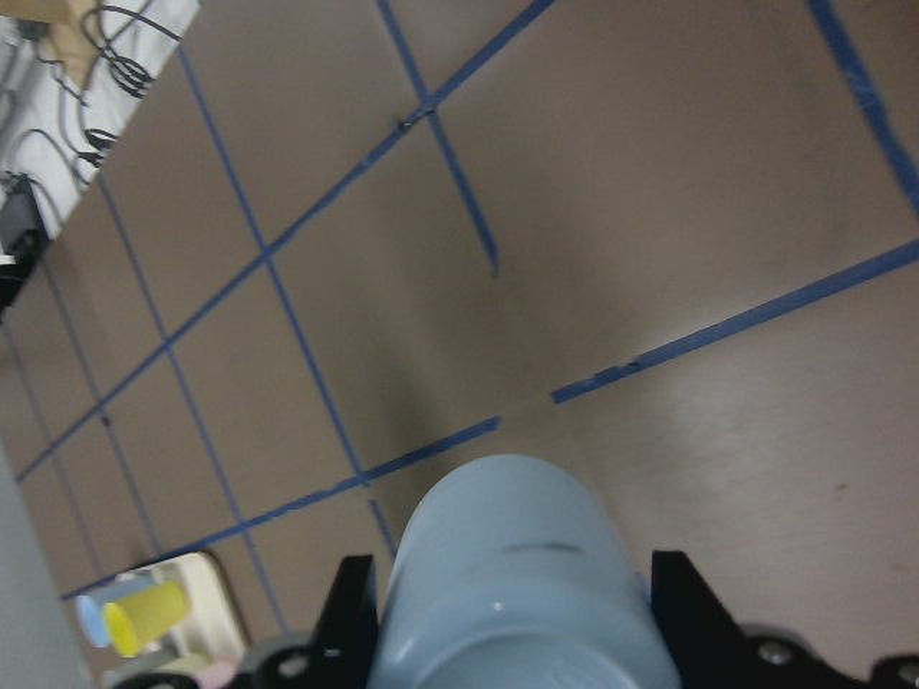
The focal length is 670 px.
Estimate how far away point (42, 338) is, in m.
1.040
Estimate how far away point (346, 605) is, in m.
0.129
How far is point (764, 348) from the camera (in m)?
0.391
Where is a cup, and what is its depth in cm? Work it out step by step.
Location: (138, 617)
Edges: (138, 592), (156, 638)
Size in the image = sqrt((156 - 138)^2 + (638 - 592)^2) = 49 px
Real size ≈ 6.3 cm
Distance = focal length * real size / size in the image = 670 * 6.3 / 49 = 86.1 cm
